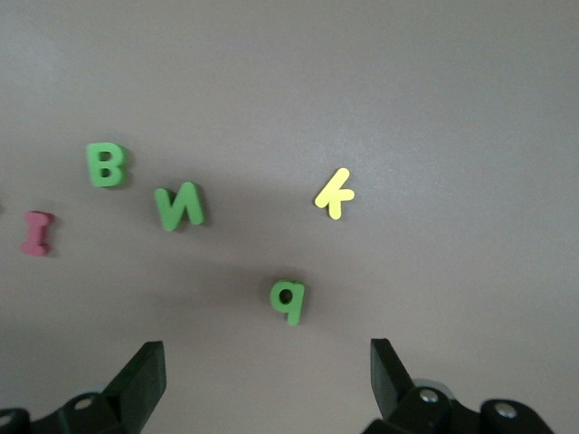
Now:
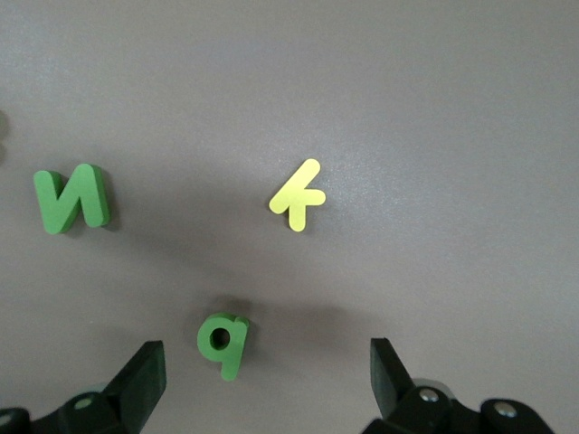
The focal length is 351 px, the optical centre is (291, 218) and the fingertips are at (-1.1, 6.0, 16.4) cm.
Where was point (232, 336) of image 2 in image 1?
[294, 294]
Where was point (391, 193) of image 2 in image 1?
[401, 188]
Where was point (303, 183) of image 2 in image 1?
[338, 185]
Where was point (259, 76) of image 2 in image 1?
[301, 110]
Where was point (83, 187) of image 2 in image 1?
[187, 198]
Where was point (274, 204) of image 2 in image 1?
[318, 201]
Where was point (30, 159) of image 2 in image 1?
[150, 180]
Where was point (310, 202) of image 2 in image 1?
[343, 199]
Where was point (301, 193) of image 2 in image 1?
[337, 192]
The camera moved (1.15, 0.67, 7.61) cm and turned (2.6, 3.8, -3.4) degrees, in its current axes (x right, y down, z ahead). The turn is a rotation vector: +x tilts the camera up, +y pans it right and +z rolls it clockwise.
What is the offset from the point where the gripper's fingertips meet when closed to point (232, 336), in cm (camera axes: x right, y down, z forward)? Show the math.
In image 1: (294, 294)
Lens distortion: small
Corrected for the turn = (294, 294) rotated by (-2.6, -3.8, 3.4) degrees = (266, 310)
Shift in x = 266 - 232 = 34 px
Pixels from centre = 266 - 291 = -25 px
Depth = (focal length * move right - pixels from centre * move ahead) / shift = (351 * 1.15 - (-25) * 7.61) / 34 = (403.65 - (-190.25)) / 34 = 593.9 / 34 = 17.5 cm
Right of the camera = (x - centre x) * depth / focal length = (232 - 291) * 17.5 / 351 = -2.9 cm
Down from the camera = (y - centre y) * depth / focal length = (336 - 218) * 17.5 / 351 = 5.9 cm
From the fingertips = (right, down, depth) - fingertips = (-2.9, 5.9, 17.5) - (-1.1, 6.0, 16.4) = (-1.8, -0.1, 1.1) cm
Between the fingers? maybe
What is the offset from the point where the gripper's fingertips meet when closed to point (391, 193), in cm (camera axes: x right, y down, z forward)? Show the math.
In image 1: (401, 188)
Lens distortion: small
Corrected for the turn = (401, 188) rotated by (-2.6, -3.8, 3.4) degrees = (377, 210)
Shift in y = 210 - 193 = 17 px
Pixels from centre = 210 - 218 = -8 px
Depth = (focal length * move down - pixels from centre * move ahead) / shift = (351 * 0.67 - (-8) * 7.61) / 17 = (235.17 - (-60.88)) / 17 = 296.05 / 17 = 17.4 cm
Right of the camera = (x - centre x) * depth / focal length = (391 - 291) * 17.4 / 351 = 5.0 cm
Down from the camera = (y - centre y) * depth / focal length = (193 - 218) * 17.4 / 351 = -1.2 cm
From the fingertips = (right, down, depth) - fingertips = (5.0, -1.2, 17.4) - (-1.1, 6.0, 16.4) = (6.1, -7.2, 1.0) cm
Between the fingers? no
